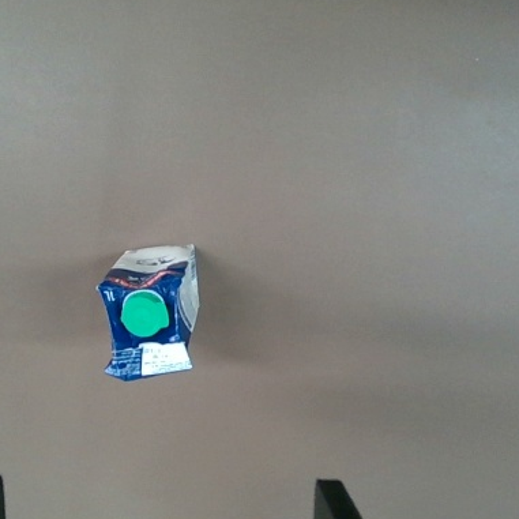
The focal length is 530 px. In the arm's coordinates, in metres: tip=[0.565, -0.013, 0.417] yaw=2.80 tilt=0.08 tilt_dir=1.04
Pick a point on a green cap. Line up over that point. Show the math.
Green cap: at (146, 315)
Where the gripper would land: (189, 300)
Offset right in the image ≈ -0.029 m
Offset up in the image ≈ 0.006 m (as if seen from straight overhead; perspective puts the point's pixel below the landing spot)
Image right, in the arm's axes = (cos(yaw), sin(yaw)) = (cos(2.80), sin(2.80)) = (-0.942, 0.335)
Image up, in the arm's axes = (-sin(yaw), cos(yaw)) = (-0.335, -0.942)
Move = offset right × image right + offset up × image up = -0.029 × (-0.942, 0.335) + 0.006 × (-0.335, -0.942) = (0.025, -0.015) m
Goal = tip + move = (0.565, -0.013) + (0.025, -0.015) = (0.590, -0.028) m
Distance to move = √(0.025² + (-0.015)²) = 0.029 m
Lined up before the move (within 0.02 m)? 0.029 ≥ 0.02, so no
